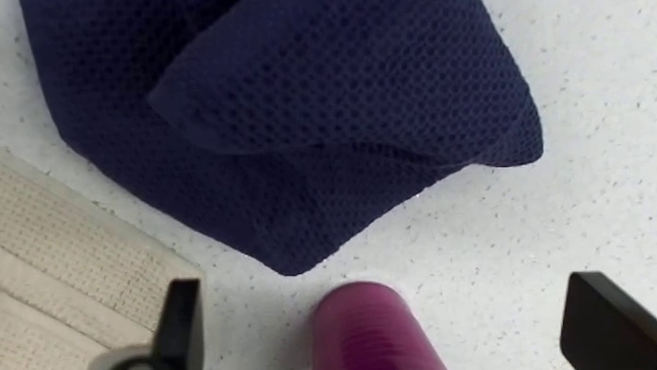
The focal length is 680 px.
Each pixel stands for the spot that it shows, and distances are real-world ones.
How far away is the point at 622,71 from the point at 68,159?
0.276m

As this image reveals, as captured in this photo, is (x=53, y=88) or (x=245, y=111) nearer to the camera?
(x=245, y=111)

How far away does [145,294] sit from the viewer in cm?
35.9

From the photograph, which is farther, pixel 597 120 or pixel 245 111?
pixel 597 120

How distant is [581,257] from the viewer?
0.390 metres

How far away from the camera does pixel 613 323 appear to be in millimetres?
142

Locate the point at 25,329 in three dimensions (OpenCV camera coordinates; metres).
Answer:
(-0.154, 0.073, 0.325)

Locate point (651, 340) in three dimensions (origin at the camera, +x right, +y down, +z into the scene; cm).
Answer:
(5.9, 2.9, 13.1)

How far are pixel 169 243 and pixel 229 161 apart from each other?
78mm

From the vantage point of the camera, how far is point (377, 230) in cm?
36.9

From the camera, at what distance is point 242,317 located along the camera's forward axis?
0.384 m

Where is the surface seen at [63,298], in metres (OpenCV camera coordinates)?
(-0.141, 0.060, 0.344)

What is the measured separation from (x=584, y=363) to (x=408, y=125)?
0.482ft

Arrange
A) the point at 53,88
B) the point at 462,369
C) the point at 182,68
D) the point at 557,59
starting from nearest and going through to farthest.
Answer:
the point at 182,68, the point at 53,88, the point at 557,59, the point at 462,369

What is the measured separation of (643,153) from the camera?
0.366 m

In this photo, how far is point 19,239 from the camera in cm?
33.4

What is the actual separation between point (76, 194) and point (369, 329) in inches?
6.47

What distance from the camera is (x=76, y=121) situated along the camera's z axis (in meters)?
0.306

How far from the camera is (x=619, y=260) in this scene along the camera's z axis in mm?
392

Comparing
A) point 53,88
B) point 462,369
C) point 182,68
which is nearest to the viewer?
point 182,68

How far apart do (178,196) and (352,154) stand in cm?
8.7

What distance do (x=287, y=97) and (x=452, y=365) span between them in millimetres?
230

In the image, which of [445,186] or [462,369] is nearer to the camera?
[445,186]
